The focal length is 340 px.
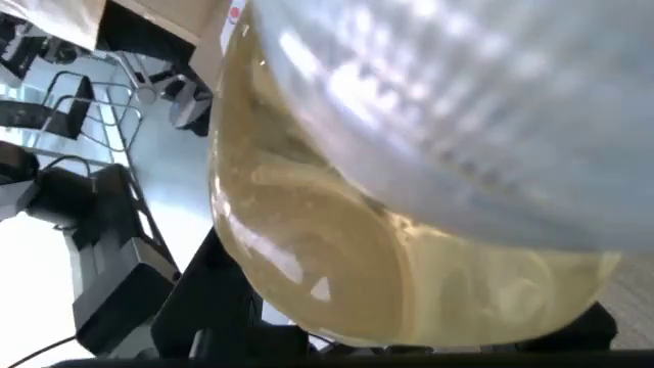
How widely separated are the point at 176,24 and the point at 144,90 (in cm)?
133.5

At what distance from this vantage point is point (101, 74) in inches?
113.17

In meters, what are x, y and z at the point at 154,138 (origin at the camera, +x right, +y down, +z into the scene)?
(-1.362, -0.349, 2.619)

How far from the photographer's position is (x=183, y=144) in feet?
7.47

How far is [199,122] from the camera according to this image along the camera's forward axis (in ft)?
6.36

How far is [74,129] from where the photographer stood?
270.8 centimetres

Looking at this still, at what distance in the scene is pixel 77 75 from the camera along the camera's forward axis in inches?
106.41

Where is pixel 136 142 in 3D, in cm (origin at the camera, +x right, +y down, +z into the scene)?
(-164.9, -34.6, 286.1)

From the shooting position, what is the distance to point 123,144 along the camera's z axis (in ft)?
9.91

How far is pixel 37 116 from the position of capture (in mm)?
2570

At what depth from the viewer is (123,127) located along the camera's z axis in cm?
312.1

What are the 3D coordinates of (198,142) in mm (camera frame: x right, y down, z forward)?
(-828, -258, 2144)

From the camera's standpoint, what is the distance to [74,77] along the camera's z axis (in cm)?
268.2
